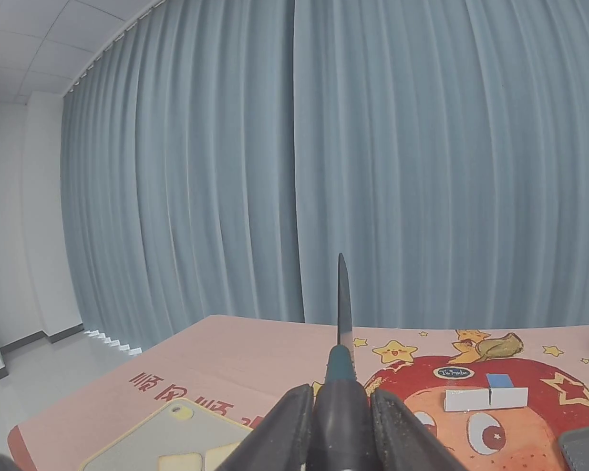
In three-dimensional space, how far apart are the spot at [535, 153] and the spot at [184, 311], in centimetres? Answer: 201 cm
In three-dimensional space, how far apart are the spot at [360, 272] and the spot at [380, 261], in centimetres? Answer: 10 cm
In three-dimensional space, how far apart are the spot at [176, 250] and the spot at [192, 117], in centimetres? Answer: 77 cm
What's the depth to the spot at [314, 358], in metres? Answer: 0.42 m
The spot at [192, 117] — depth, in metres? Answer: 1.33 m
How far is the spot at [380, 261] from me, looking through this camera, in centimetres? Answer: 99 cm
